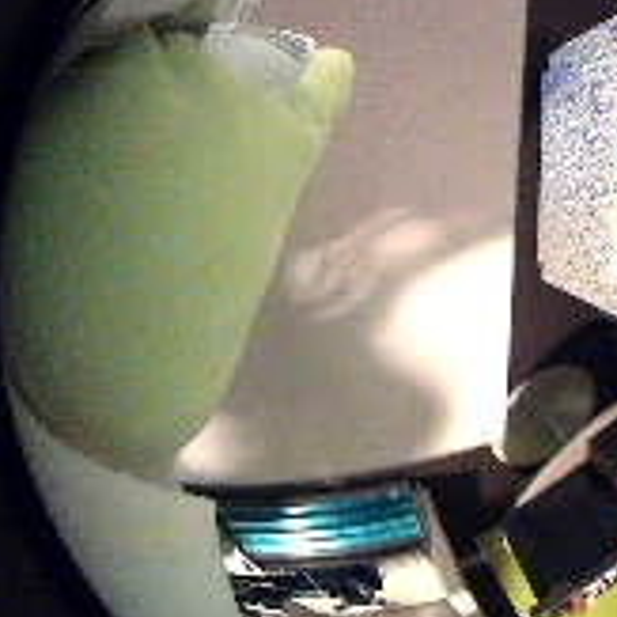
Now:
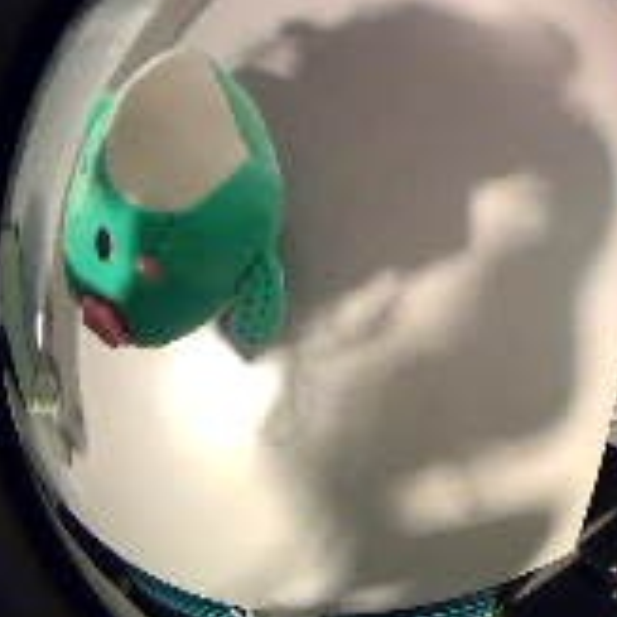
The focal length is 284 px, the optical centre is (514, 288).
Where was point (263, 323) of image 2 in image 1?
moved
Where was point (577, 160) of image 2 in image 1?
out of view
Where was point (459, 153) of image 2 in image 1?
out of view
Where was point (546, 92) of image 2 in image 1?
out of view
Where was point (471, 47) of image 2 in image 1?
out of view
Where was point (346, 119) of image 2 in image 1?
out of view
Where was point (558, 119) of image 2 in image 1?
out of view
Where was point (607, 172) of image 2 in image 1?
out of view
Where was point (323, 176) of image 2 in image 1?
out of view
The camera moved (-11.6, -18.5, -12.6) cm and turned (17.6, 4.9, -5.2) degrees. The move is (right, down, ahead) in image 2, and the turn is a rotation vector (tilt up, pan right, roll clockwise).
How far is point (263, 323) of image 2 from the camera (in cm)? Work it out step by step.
Same point in image 1: it moved, so can't triangulate
Estimated depth ≈ 9.1 cm
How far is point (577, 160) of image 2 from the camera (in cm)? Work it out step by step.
Same point in image 1: out of view, so can't triangulate
Estimated depth ≈ 24.6 cm
